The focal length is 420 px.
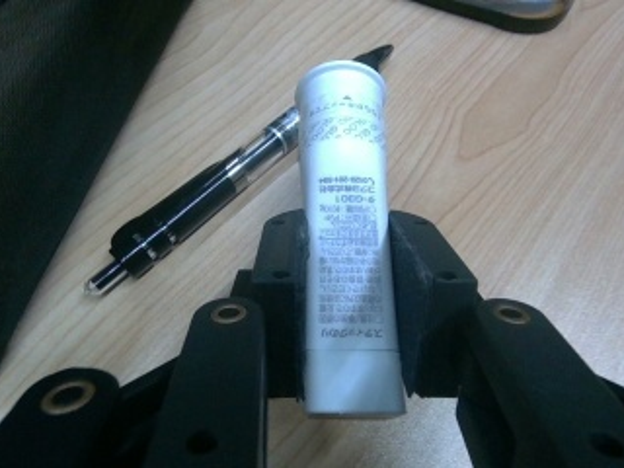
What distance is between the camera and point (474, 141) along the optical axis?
0.16 metres

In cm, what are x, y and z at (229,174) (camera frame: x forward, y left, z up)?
(14.1, 2.8, 2.0)

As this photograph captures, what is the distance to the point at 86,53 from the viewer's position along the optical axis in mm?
120

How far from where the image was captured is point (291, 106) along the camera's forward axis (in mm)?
171

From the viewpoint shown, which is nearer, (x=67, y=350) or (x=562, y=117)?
(x=67, y=350)

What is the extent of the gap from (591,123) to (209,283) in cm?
16.1

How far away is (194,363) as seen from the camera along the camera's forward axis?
0.06 metres

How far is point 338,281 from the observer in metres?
0.09

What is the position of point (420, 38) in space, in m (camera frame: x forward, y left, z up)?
(0.196, -0.050, 0.091)

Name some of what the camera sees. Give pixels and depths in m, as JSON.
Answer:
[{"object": "pen", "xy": [215, 190], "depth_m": 0.138}, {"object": "tube", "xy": [348, 234], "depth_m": 0.097}]

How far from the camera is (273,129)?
15.2cm

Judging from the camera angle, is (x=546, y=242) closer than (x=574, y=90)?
Yes

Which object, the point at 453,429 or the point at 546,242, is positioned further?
the point at 546,242

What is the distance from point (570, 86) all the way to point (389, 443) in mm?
165

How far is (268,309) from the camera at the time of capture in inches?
3.09

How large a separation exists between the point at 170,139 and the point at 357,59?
0.265 feet

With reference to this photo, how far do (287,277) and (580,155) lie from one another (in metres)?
0.14

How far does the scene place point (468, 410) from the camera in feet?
0.24
